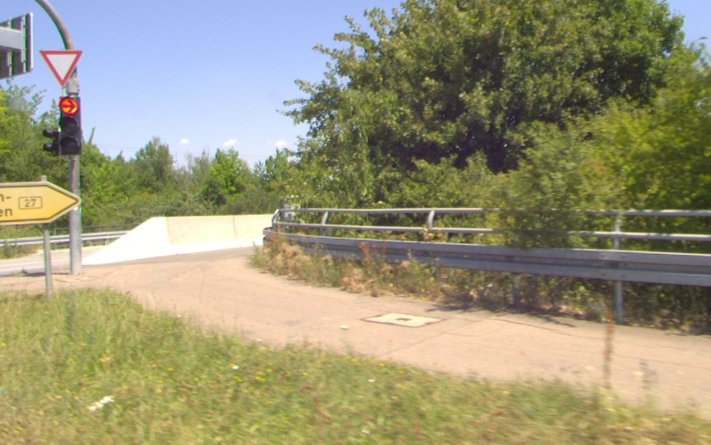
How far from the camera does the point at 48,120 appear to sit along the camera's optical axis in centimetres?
3871

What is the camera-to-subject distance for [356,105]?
13.2 m

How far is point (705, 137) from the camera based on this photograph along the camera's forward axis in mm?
6917

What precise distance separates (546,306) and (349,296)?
8.41ft

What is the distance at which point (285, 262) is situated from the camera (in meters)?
11.3

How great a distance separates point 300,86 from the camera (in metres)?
15.1

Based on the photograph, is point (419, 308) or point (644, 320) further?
point (419, 308)

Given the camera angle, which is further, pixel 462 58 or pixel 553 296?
pixel 462 58

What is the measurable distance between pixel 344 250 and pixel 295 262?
2.64ft

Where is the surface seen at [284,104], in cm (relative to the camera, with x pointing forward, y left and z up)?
(1528, 162, 266)

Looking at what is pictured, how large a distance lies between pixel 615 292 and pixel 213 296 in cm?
534

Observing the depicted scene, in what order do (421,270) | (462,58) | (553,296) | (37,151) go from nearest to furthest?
1. (553,296)
2. (421,270)
3. (462,58)
4. (37,151)

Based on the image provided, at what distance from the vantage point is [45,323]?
632cm

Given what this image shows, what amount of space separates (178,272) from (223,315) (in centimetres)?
505

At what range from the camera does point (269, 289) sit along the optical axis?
31.5 feet

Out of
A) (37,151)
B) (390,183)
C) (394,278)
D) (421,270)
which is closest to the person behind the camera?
(421,270)

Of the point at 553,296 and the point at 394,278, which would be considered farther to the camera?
the point at 394,278

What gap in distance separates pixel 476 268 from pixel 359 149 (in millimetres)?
6094

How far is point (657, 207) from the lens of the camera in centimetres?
698

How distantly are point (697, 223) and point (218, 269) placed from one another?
8.46 m

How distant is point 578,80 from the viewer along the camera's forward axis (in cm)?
1209

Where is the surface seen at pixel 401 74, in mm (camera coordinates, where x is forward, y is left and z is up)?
(14262, -1033, 3163)

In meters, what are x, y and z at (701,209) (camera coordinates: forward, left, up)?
(7.25, -4.06, 0.14)
